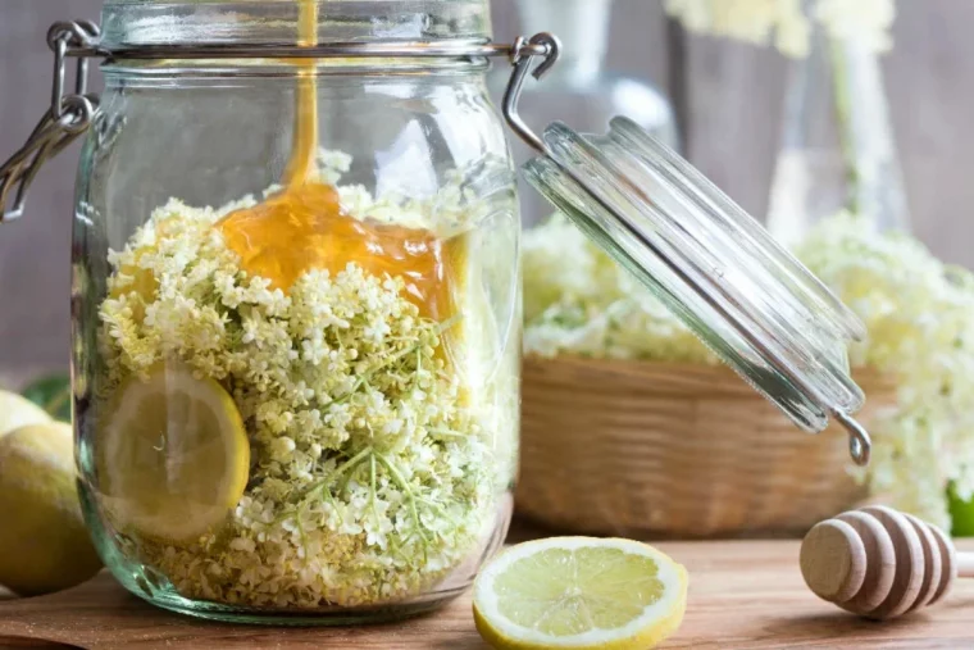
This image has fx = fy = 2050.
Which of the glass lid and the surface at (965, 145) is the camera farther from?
The surface at (965, 145).
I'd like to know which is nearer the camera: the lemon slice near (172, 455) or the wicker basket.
The lemon slice.
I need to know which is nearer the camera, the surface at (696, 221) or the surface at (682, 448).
The surface at (696, 221).
